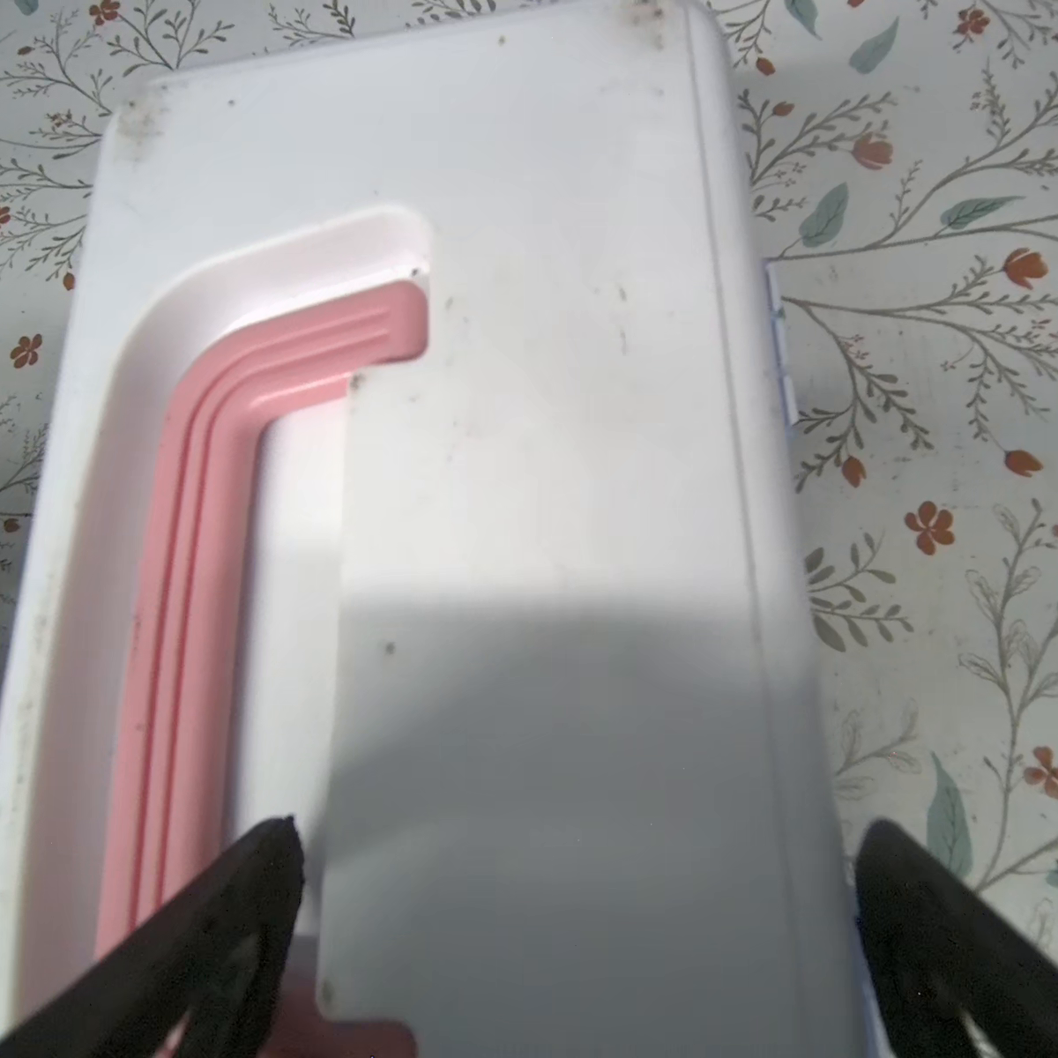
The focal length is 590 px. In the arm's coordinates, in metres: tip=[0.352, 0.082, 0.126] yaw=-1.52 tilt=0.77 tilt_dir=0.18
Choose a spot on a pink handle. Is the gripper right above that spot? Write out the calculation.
Pink handle: pixel (282, 365)
Going straight down, the gripper lands at: (570, 855)
Error right in the picture ≈ -0.053 m
Error up in the picture ≈ 0.080 m
Picture right, in the arm's axes = (cos(yaw), sin(yaw)) = (cos(-1.52), sin(-1.52)) = (0.051, -0.999)
Picture up, in the arm's axes = (-sin(yaw), cos(yaw)) = (0.999, 0.051)
Move = error right × picture right + error up × picture up = -0.053 × (0.051, -0.999) + 0.080 × (0.999, 0.051) = (0.077, 0.057) m
Goal = tip + move = (0.352, 0.082) + (0.077, 0.057) = (0.429, 0.139) m
Distance to move = √(0.077² + 0.057²) = 0.096 m
Lined up (within 0.02 m)? 0.096 ≥ 0.02, so no
